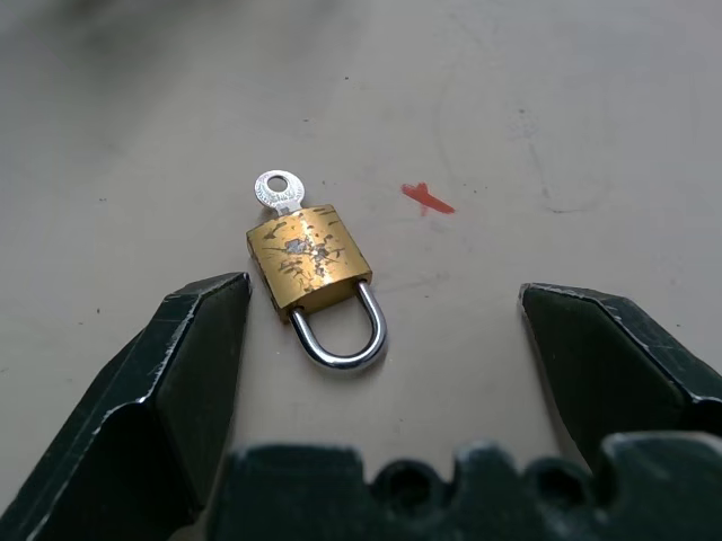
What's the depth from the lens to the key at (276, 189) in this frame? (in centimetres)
12.5

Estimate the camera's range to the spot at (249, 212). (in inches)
4.9

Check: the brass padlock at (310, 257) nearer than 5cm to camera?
no

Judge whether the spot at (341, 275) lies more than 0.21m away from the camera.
no

